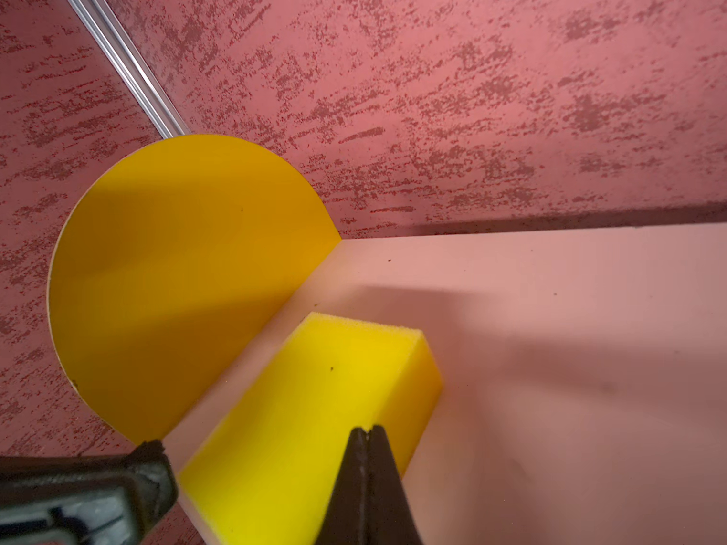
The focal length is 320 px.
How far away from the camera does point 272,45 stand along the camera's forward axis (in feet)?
1.075

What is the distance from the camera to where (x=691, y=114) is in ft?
0.632

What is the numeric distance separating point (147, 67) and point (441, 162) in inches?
19.06

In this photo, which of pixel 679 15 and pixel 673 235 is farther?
pixel 679 15

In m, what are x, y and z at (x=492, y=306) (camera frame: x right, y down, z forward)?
(0.065, 0.015, 0.162)

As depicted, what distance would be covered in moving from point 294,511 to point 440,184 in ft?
0.945

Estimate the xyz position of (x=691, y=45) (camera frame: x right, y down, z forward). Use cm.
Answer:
(18.2, -11.8, 17.5)

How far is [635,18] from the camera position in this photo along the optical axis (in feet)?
0.590

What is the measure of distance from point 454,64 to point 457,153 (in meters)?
0.069

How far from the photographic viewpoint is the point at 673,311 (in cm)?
12.1

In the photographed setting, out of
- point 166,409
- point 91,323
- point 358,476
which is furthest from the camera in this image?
point 166,409

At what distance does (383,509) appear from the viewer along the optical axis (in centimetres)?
6.6

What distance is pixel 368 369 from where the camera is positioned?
0.116 m

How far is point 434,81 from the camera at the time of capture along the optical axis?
0.854 ft

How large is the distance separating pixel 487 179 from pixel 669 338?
0.664ft

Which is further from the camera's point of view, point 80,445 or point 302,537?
point 80,445

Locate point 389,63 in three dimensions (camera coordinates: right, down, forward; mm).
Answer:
(22, -169, 271)

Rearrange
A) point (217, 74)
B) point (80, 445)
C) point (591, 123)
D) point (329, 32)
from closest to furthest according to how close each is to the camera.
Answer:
point (591, 123)
point (329, 32)
point (217, 74)
point (80, 445)

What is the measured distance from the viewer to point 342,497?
0.226ft

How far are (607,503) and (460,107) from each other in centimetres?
25.5

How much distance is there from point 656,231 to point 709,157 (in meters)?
0.104

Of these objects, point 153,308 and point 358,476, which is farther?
point 153,308

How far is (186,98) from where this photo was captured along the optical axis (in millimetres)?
477
